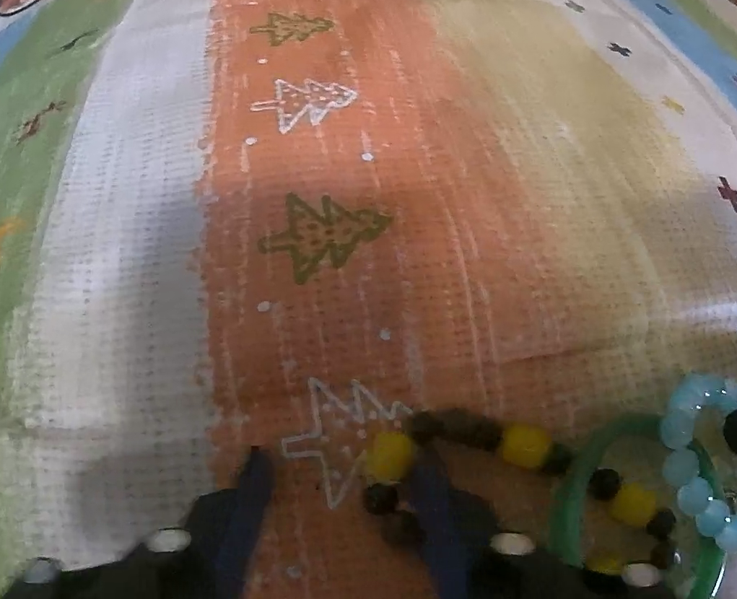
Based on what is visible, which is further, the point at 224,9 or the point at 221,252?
the point at 224,9

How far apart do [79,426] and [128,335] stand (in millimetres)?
33

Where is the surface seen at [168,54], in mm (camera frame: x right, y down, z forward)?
(-100, -132, 190)

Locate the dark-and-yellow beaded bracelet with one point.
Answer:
(527, 447)

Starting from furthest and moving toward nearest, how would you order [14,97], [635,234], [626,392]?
[14,97] > [635,234] > [626,392]

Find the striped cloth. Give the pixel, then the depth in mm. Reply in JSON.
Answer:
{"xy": [512, 180], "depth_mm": 154}

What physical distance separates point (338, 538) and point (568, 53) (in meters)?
0.253

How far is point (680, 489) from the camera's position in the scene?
0.317 feet

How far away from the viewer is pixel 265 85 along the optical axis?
0.176 metres

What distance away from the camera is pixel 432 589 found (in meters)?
0.096

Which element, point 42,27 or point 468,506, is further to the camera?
point 42,27

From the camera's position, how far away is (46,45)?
0.218 metres

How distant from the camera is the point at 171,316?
0.414ft

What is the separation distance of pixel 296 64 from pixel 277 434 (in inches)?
6.36

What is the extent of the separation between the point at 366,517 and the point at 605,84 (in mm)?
229

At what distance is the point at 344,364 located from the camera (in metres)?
0.124

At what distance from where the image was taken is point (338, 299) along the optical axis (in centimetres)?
13.1

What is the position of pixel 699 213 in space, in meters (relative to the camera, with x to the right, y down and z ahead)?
(0.144, -0.042, 0.152)

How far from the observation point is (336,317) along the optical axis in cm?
12.9
